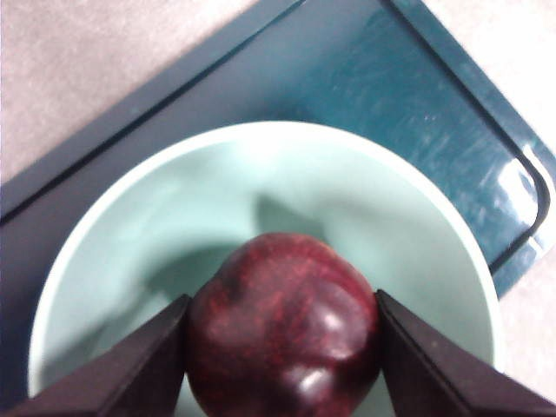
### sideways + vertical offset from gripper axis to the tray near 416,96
right: 2.3 inches, up: 2.2 inches

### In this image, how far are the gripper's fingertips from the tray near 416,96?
about 4.5 inches

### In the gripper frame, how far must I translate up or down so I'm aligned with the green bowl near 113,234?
up: 1.0 inches

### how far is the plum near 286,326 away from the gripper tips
about 1.1 inches

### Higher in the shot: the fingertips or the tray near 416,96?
the tray near 416,96

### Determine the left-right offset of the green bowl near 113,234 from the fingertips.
left: 1.9 inches

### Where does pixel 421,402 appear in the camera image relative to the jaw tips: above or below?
below

